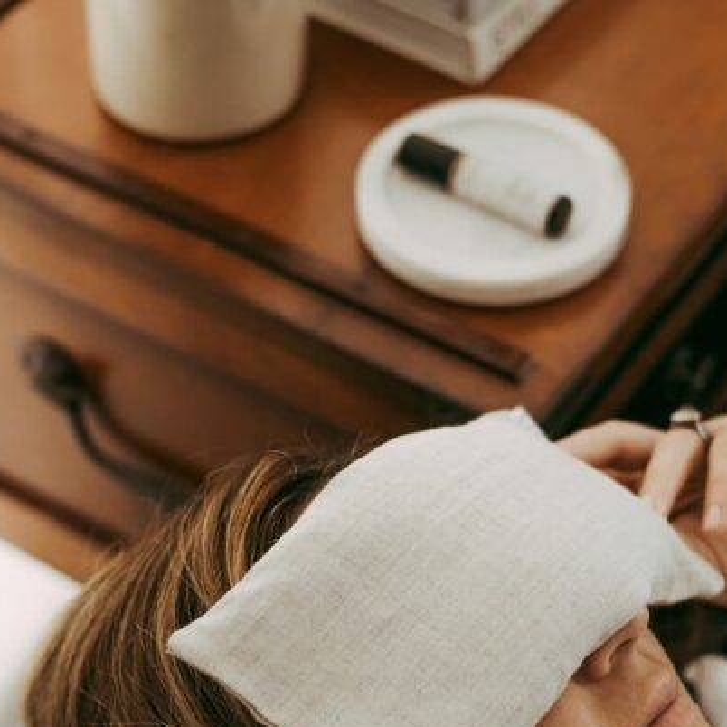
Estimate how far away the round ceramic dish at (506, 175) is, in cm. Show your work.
Endpoints: (354, 201), (632, 201)
True span ~ 15.6 cm
Span in the image = 632 - 354 = 278 px
Focal length ~ 1800 px
Distance from the camera = focal length * true span / span in the image = 1800 * 15.6 / 278 = 101.0 cm
